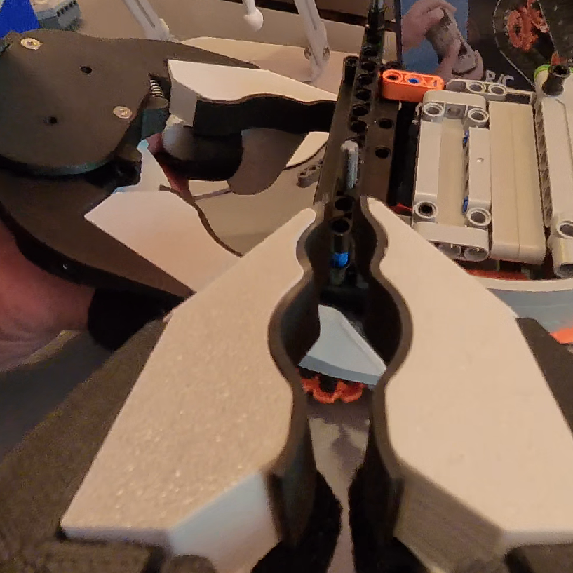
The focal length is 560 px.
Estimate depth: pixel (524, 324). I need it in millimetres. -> Close to 91 millimetres.
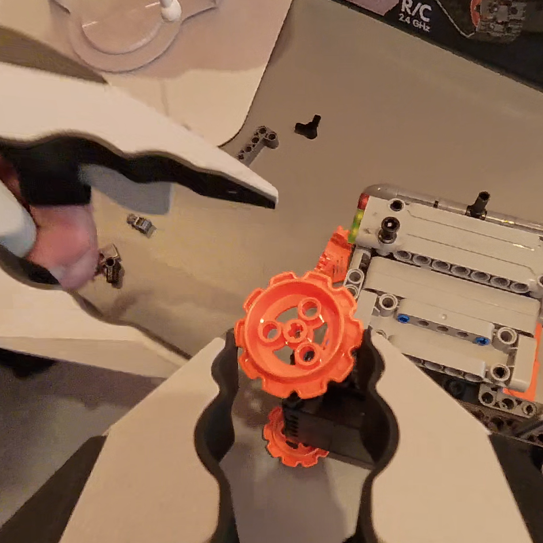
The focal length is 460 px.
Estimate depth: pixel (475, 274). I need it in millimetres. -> Close to 187 millimetres.
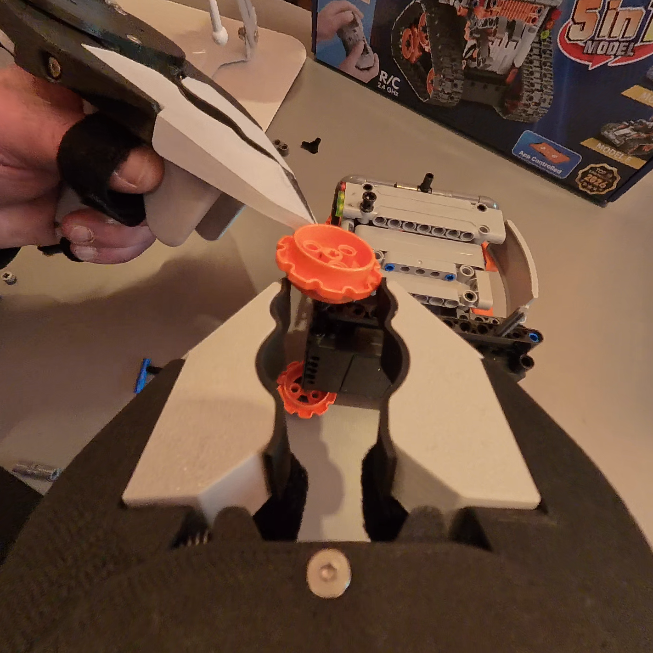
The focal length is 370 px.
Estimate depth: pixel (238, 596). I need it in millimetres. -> Close to 48 millimetres.
